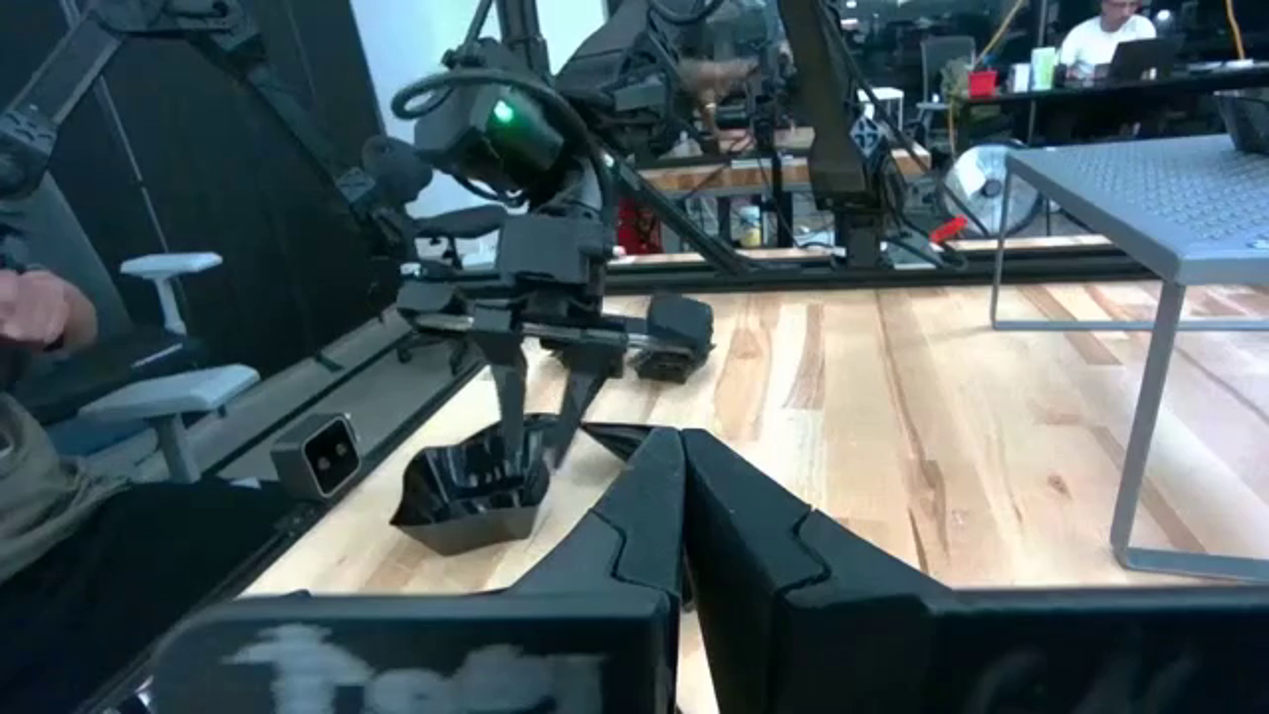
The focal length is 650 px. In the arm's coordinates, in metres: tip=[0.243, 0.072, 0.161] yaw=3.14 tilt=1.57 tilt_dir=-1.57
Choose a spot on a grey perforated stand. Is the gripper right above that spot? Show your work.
Grey perforated stand: pixel (1170, 195)
Spot straight below the gripper: below the picture
Gap right in the picture ≈ 0.267 m
Gap up in the picture ≈ 0.242 m
Picture right, in the arm's axes = (cos(yaw), sin(yaw)) = (cos(3.14), sin(3.14)) = (-1.000, 0.002)
Picture up, in the arm's axes = (-sin(yaw), cos(yaw)) = (-0.002, -1.000)
Move = gap right × picture right + gap up × picture up = 0.267 × (-1.000, 0.002) + 0.242 × (-0.002, -1.000) = (-0.267, -0.241) m
New position = tip + move = (0.243, 0.072) + (-0.267, -0.241) = (-0.024, -0.169) m
Distance to move = √((-0.267)² + (-0.241)²) = 0.360 m
Lined up (within 0.02 m)? 0.360 ≥ 0.02, so no
